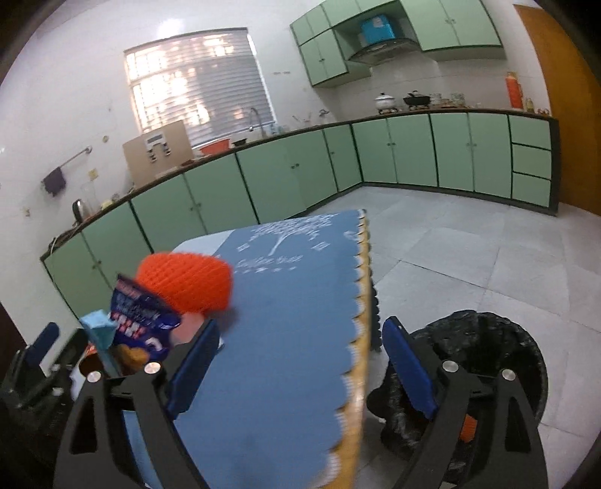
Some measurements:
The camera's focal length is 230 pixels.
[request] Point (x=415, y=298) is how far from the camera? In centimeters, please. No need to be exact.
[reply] ~90 cm
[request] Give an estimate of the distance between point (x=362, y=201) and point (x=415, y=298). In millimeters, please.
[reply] ~1384 mm
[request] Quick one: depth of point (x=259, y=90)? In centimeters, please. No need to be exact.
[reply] ~206 cm
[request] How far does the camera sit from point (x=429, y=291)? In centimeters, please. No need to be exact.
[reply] ~91 cm
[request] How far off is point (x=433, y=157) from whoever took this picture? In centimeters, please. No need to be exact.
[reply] ~170 cm
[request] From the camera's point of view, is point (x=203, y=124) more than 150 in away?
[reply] no
